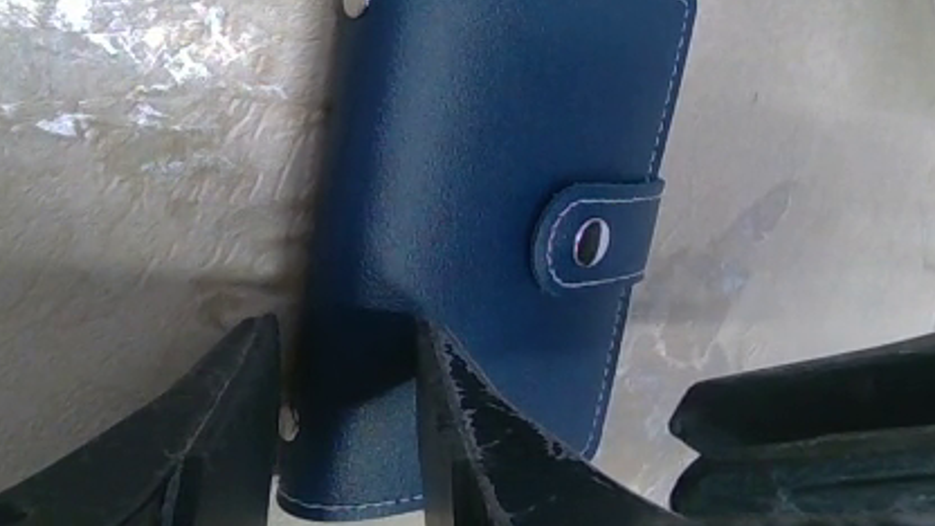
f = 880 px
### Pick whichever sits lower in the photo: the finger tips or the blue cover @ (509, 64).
The finger tips.

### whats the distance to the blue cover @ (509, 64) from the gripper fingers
0.055 m.

